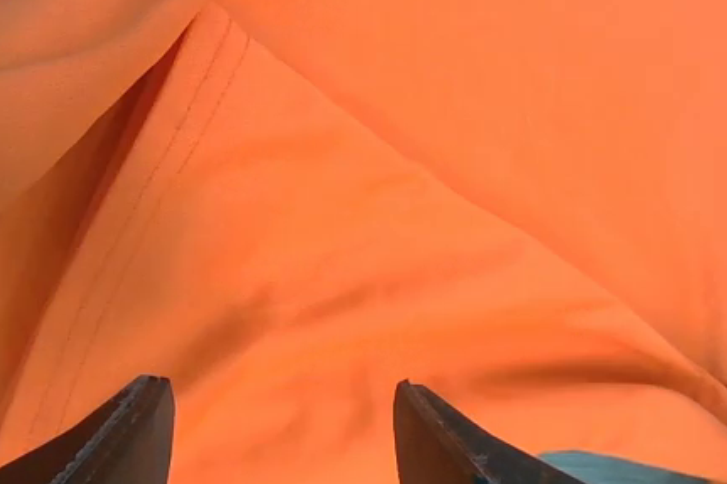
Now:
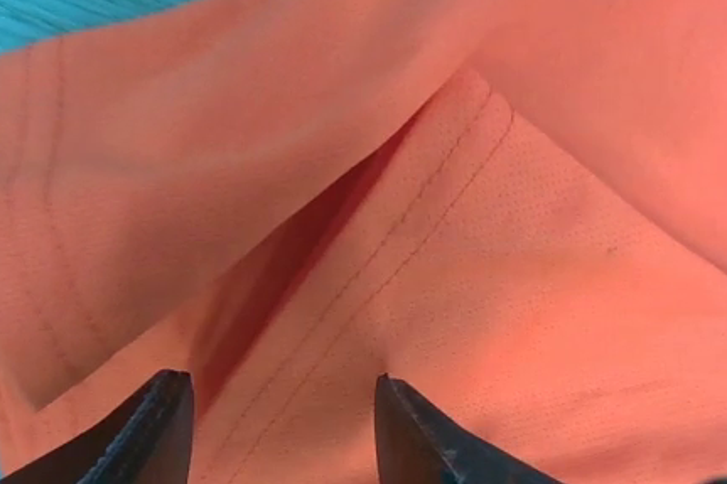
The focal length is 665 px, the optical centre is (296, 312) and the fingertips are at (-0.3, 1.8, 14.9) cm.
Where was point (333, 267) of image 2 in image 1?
[141, 157]
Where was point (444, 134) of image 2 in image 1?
[204, 48]
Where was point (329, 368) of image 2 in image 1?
[143, 245]
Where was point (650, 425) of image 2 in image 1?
[372, 272]
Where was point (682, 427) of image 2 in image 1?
[392, 271]
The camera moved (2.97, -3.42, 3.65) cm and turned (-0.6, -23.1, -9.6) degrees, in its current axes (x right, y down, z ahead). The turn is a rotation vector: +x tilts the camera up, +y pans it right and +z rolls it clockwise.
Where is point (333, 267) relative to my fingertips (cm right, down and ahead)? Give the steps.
Same point in image 1: (141, 157)
Lens distortion: small
With the camera's turn undone = (141, 157) rotated by (0.6, 23.1, 9.6) degrees = (441, 149)
Parallax in y = 149 - 267 = -118 px
Pixels from centre = 149 - 312 = -163 px
Depth = (focal length * move down - pixels from centre * move ahead) / parallax = (665 * (-3.42) - (-163) * 3.65) / (-118) = (-2274.3 - (-594.95)) / (-118) = -1679.35 / (-118) = 14.2 cm
Right of the camera = (x - centre x) * depth / focal length = (333 - 296) * 14.2 / 665 = 0.8 cm
Down from the camera = (y - centre y) * depth / focal length = (267 - 312) * 14.2 / 665 = -1.0 cm
From the fingertips = (right, down, depth) - fingertips = (0.8, -1.0, 14.2) - (-0.3, 1.8, 14.9) = (1.1, -2.8, -0.7) cm
Between the fingers? no
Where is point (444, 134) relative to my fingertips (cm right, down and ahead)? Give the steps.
Same point in image 1: (204, 48)
Lens distortion: small
With the camera's turn undone = (204, 48) rotated by (0.6, 23.1, 9.6) degrees = (525, 40)
Parallax in y = 40 - 134 = -94 px
Pixels from centre = 40 - 312 = -272 px
Depth = (focal length * move down - pixels from centre * move ahead) / parallax = (665 * (-3.42) - (-272) * 3.65) / (-94) = (-2274.3 - (-992.8)) / (-94) = -1281.5 / (-94) = 13.6 cm
Right of the camera = (x - centre x) * depth / focal length = (444 - 296) * 13.6 / 665 = 3.0 cm
Down from the camera = (y - centre y) * depth / focal length = (134 - 312) * 13.6 / 665 = -3.6 cm
From the fingertips = (right, down, depth) - fingertips = (3.0, -3.6, 13.6) - (-0.3, 1.8, 14.9) = (3.3, -5.4, -1.3) cm
Between the fingers? no
